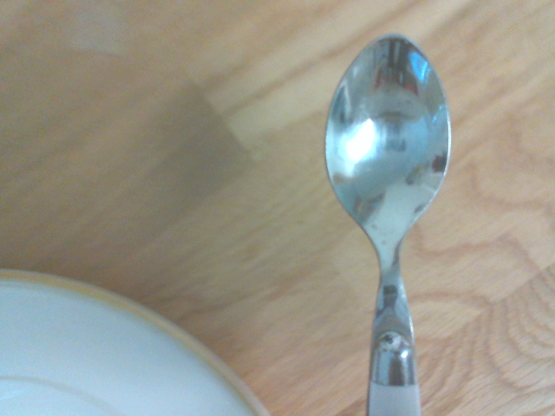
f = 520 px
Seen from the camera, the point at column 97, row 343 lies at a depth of 7.8 inches.
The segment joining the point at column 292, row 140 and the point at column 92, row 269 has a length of 3.8 inches.
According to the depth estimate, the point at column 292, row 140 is 8.5 inches from the camera.
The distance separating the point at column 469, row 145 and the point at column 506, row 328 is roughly 2.9 inches.
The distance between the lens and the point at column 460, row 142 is 8.3 inches.
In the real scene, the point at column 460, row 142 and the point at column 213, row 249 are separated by 4.3 inches, point to point.
